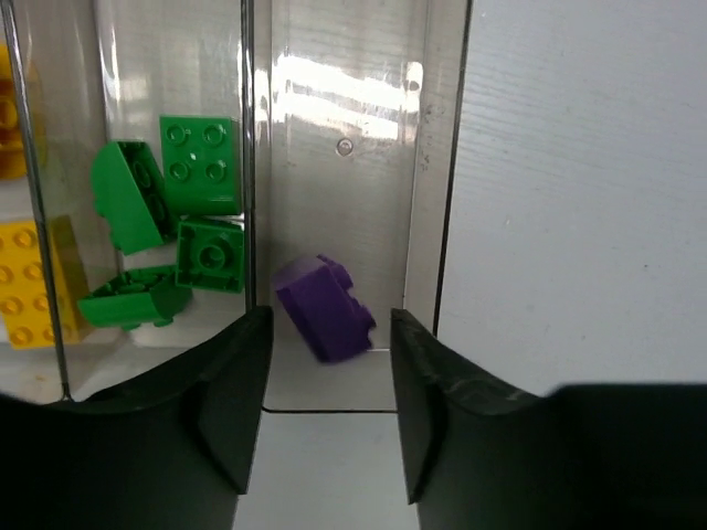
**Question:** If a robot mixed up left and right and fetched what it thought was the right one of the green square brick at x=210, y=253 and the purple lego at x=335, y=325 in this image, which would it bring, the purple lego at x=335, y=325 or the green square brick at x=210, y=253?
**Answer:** the green square brick

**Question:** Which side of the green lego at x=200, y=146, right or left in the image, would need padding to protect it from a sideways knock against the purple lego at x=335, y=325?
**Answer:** right

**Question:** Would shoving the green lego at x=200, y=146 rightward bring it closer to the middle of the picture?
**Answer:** yes

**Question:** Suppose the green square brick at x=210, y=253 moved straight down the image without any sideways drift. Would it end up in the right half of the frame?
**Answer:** no

